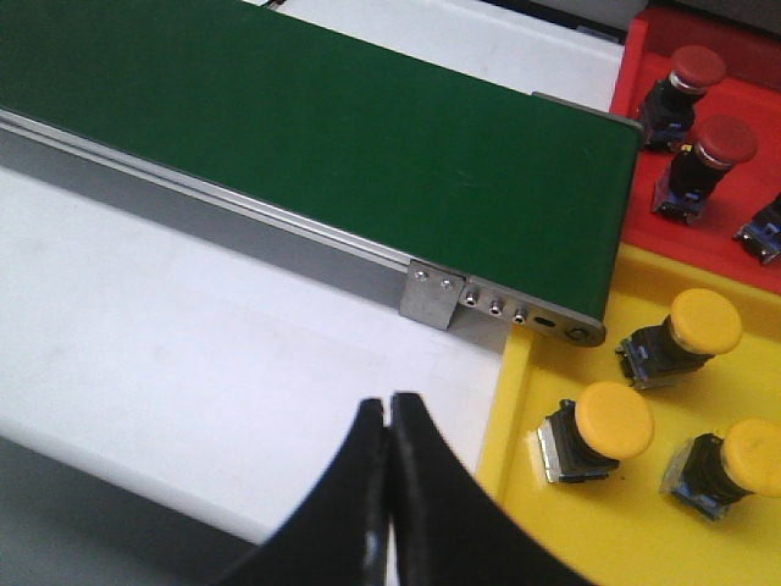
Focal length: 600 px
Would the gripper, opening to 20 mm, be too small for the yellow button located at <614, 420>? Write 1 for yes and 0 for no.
1

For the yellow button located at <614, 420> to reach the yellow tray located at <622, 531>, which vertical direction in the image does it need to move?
down

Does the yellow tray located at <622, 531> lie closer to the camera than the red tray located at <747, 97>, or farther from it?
closer

